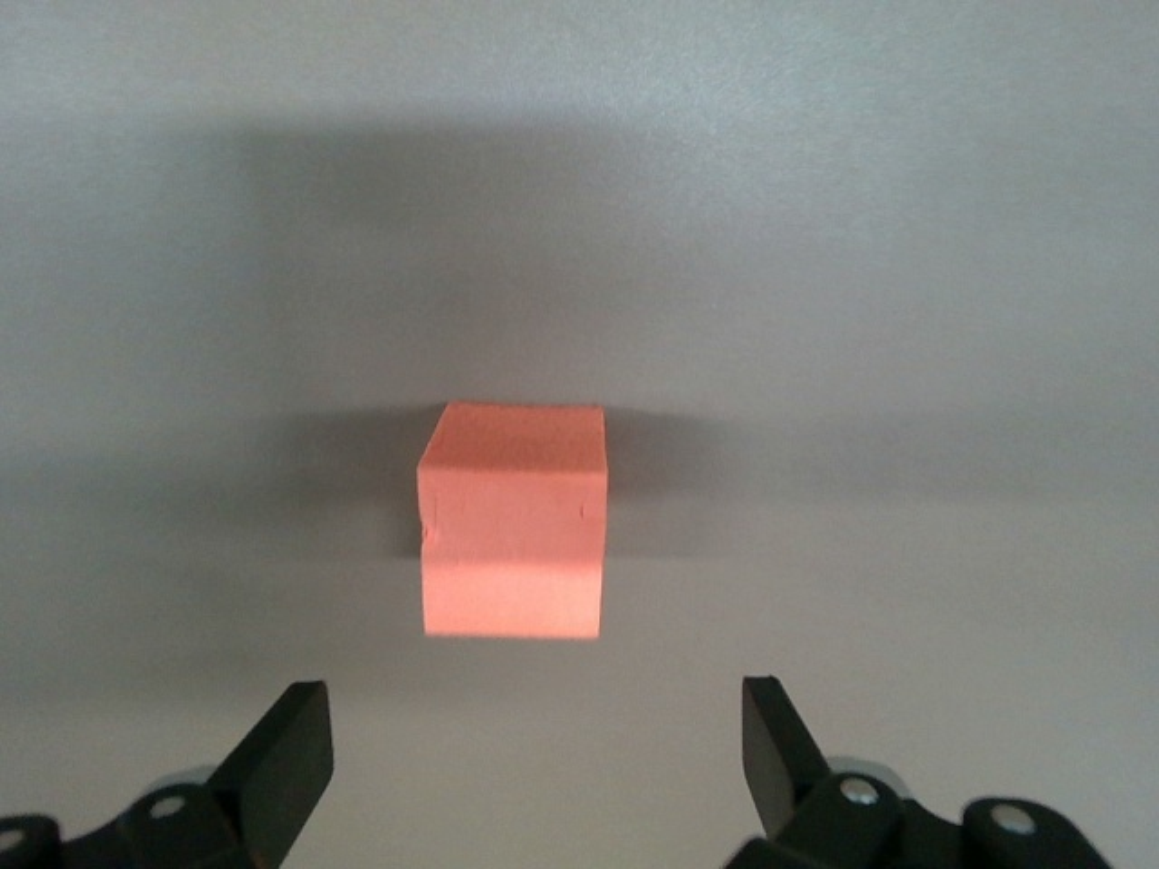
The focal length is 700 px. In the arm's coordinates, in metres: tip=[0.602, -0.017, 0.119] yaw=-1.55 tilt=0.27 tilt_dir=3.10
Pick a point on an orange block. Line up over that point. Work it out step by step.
Orange block: pixel (513, 478)
Spot straight below the gripper: (551, 545)
Gap right in the picture ≈ -0.011 m
Gap up in the picture ≈ 0.022 m
Picture right, in the arm's axes = (cos(yaw), sin(yaw)) = (cos(-1.55), sin(-1.55)) = (0.021, -1.000)
Picture up, in the arm's axes = (-sin(yaw), cos(yaw)) = (1.000, 0.021)
Move = gap right × picture right + gap up × picture up = -0.011 × (0.021, -1.000) + 0.022 × (1.000, 0.021) = (0.022, 0.011) m
Goal = tip + move = (0.602, -0.017) + (0.022, 0.011) = (0.624, -0.006) m
Length of the move = √(0.022² + 0.011²) = 0.025 m
Already lined up (within 0.02 m)? 0.025 ≥ 0.02, so no
